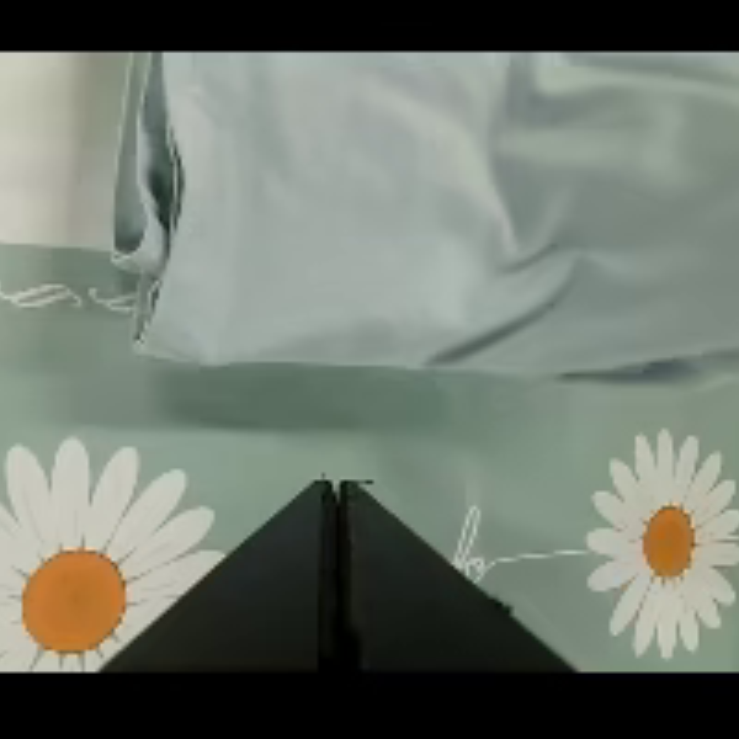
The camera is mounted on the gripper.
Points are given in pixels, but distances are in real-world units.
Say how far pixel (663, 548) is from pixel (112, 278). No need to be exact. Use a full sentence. Pixel (112, 278) lies at a distance from pixel (663, 548) of about 13 inches.
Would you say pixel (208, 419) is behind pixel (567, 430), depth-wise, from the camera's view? No
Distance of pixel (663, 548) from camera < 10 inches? No
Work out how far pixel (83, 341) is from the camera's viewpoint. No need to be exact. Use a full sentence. From the viewpoint of this photo, pixel (83, 341) is 13 inches away.
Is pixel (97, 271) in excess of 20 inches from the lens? No
